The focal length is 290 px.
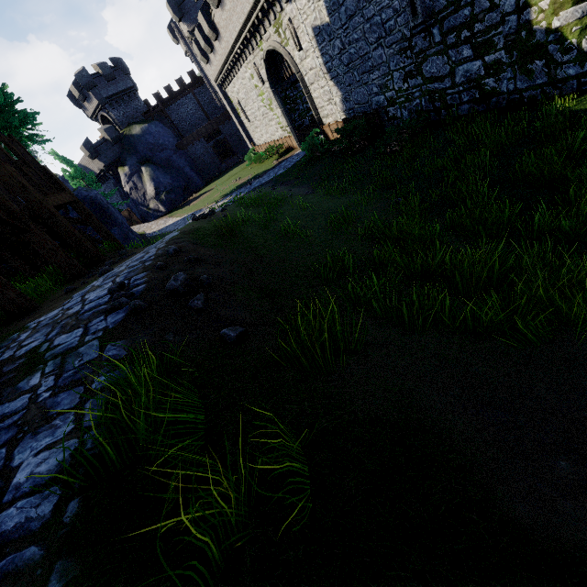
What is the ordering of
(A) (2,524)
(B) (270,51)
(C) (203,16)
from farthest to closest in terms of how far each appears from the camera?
(C) (203,16)
(B) (270,51)
(A) (2,524)

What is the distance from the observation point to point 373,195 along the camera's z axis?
925 cm

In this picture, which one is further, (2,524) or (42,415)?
(42,415)

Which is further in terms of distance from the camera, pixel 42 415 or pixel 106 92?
pixel 106 92

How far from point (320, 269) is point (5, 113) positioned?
90.5 ft

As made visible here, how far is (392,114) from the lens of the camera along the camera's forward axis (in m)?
14.1

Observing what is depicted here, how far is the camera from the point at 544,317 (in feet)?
10.3

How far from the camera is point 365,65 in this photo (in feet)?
44.7

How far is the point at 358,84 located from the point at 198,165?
31272 mm

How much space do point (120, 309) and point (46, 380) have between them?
102 centimetres

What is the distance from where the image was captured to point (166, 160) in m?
38.2

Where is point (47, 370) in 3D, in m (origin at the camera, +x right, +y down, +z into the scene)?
(-2.45, 0.76, 2.92)

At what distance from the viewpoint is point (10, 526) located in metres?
1.61

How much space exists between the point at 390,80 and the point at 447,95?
3.01 m

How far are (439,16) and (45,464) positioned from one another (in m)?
14.5

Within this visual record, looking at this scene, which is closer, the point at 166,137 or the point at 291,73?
the point at 291,73

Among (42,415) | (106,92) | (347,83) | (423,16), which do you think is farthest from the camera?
(106,92)

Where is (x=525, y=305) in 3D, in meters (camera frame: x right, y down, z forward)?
(2.67, 0.14, 3.38)

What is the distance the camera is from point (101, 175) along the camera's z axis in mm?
41344

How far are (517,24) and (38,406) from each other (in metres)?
13.3

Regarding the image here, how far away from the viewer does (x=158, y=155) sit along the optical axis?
38.0 m

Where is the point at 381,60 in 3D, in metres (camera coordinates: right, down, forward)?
(3.80, -10.12, 12.73)

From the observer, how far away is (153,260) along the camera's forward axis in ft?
16.0
